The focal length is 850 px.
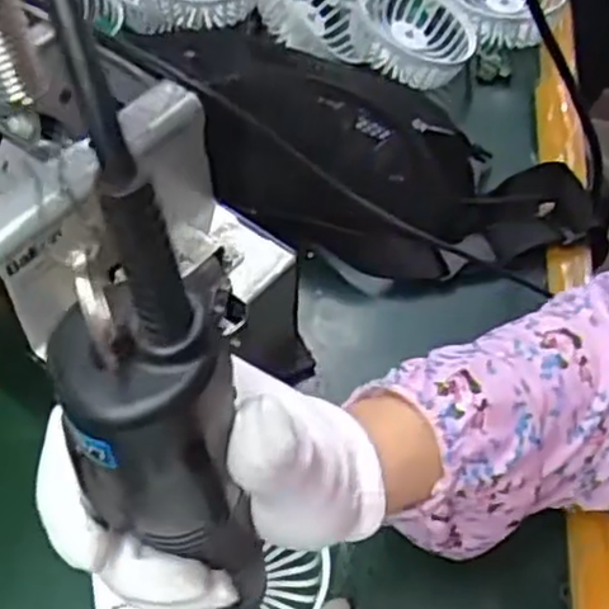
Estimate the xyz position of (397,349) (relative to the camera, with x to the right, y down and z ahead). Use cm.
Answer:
(5.4, 2.7, 48.7)

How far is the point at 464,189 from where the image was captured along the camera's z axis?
1.702ft

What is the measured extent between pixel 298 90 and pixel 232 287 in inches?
6.09

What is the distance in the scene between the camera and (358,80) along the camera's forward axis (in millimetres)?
535

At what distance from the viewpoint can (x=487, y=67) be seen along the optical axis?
62.2 cm

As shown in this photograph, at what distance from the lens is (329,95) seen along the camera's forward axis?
20.05 inches

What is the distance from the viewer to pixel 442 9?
638mm

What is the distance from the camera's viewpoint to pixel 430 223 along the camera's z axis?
20.70 inches

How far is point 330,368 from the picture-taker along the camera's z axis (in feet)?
1.56

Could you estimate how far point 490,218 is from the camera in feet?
1.72

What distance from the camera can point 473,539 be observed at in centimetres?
35.7

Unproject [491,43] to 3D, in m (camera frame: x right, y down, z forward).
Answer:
(0.138, -0.189, 0.641)

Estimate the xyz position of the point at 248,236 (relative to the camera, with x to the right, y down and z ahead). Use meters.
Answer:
(-0.028, -0.032, 0.428)

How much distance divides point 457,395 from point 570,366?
0.06m
